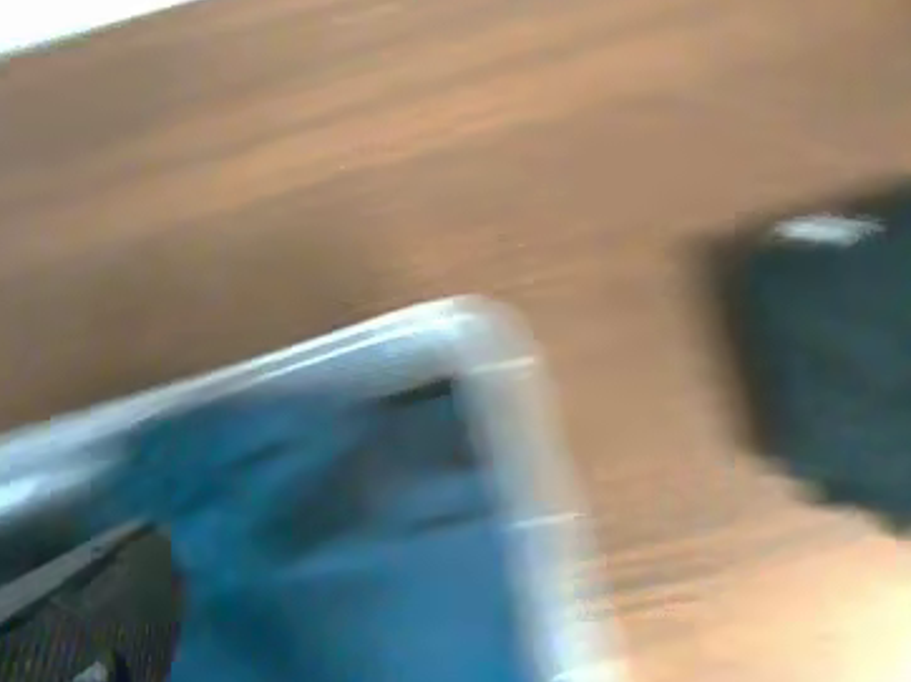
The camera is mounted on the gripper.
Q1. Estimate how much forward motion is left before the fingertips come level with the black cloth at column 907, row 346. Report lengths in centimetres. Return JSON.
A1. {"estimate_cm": 26.9}

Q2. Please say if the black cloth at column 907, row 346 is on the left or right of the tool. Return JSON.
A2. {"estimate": "right"}

